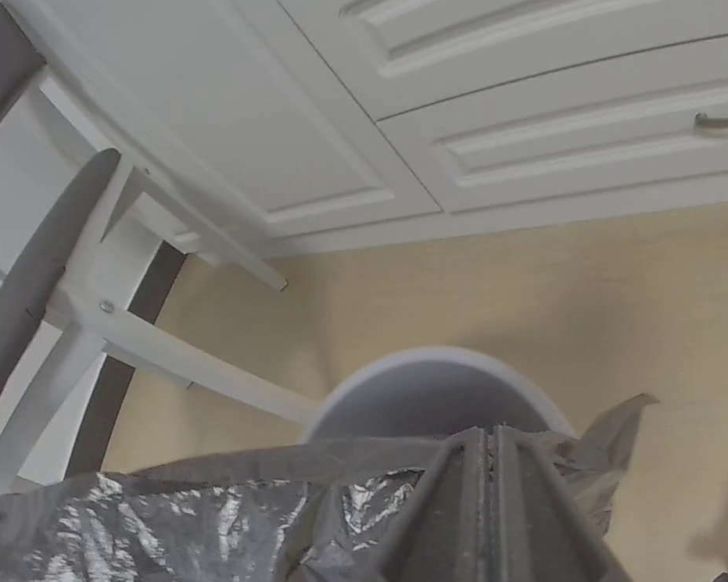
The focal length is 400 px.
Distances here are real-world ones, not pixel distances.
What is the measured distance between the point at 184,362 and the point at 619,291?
50.2 cm

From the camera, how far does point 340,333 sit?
706mm

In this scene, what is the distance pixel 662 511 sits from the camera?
0.305m

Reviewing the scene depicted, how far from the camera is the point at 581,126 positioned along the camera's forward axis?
1.156 feet

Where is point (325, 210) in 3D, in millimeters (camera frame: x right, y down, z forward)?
(-65, -129, 665)

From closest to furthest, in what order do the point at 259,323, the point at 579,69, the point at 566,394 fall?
1. the point at 579,69
2. the point at 566,394
3. the point at 259,323

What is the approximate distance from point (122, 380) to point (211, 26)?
1.058 meters

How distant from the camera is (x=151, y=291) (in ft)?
4.013

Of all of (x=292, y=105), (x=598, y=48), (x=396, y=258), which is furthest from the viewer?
(x=396, y=258)

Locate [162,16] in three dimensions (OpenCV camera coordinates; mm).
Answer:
(-252, -296, 396)

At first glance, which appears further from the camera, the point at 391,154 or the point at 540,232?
the point at 540,232

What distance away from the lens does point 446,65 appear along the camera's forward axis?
0.345 m

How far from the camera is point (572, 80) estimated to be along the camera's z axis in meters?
0.308

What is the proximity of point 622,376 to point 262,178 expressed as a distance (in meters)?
0.582

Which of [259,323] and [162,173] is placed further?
[259,323]

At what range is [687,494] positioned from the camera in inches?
11.59

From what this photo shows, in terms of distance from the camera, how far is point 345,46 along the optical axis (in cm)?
36.5

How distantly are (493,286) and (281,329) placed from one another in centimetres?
43.6

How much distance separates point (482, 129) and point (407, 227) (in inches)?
10.20

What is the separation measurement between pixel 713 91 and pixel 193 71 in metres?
0.590

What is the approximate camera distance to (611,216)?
0.469m

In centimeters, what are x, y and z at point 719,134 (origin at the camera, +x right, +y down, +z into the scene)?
(35.6, -15.3, 28.5)

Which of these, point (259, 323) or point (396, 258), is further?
point (259, 323)
